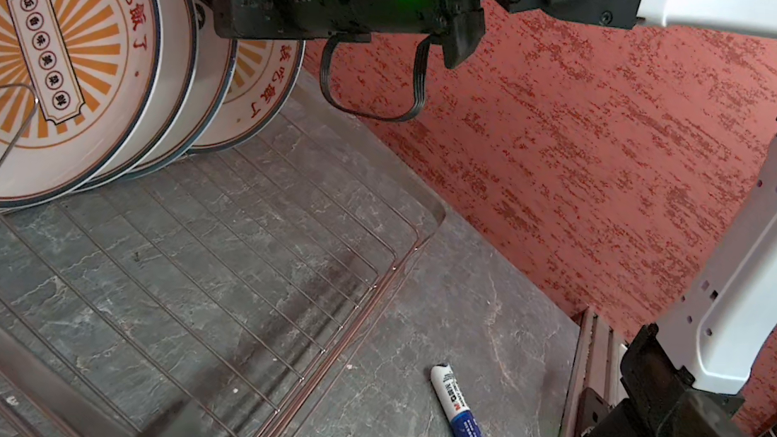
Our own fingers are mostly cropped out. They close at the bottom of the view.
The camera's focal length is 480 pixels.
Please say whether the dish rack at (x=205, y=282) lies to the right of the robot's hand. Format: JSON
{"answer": false}
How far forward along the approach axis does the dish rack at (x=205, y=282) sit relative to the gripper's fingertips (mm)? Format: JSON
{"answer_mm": 222}
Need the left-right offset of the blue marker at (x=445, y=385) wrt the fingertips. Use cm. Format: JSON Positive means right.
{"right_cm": 1.0}
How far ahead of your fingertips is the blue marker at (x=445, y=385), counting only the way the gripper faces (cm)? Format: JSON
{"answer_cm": 22.2}
